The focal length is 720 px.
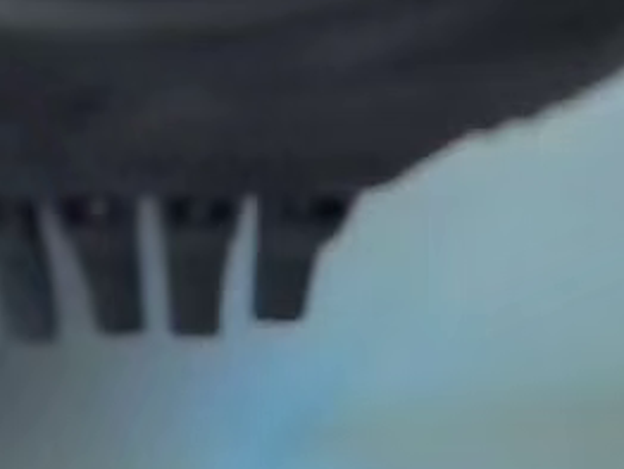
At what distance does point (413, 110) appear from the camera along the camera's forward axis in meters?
0.067

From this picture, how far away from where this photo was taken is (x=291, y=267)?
111mm

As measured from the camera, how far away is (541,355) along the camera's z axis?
32.7 centimetres

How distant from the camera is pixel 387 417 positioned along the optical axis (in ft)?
1.109

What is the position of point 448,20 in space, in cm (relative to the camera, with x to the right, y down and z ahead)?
(1.0, -1.5, 5.9)

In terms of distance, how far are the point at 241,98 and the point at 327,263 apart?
30.8 cm

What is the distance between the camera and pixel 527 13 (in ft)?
0.198

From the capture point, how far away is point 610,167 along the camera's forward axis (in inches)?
13.56

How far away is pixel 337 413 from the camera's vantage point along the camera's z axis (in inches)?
13.58

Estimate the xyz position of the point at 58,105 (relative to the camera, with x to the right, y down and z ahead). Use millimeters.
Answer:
(-21, -11, 59)

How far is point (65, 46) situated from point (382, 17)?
2.3cm

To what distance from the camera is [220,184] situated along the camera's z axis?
0.072 m

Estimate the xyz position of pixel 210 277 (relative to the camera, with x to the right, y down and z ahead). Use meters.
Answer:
(-0.016, 0.007, 0.111)

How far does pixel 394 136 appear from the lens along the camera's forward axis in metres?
0.070
